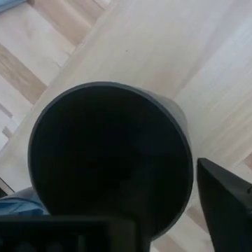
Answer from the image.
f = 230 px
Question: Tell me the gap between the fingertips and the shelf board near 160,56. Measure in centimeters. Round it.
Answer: 14

